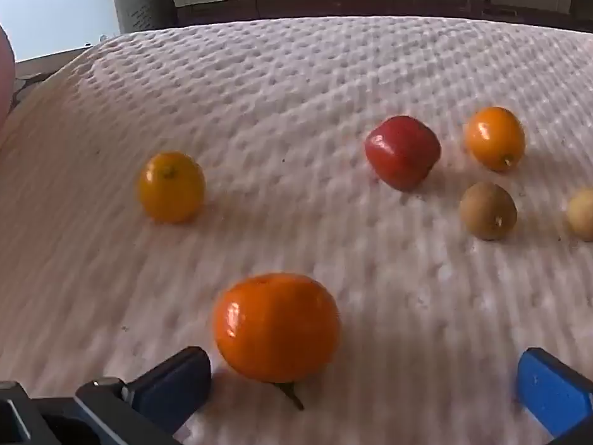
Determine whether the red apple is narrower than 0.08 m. yes
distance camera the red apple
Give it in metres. 0.216 m
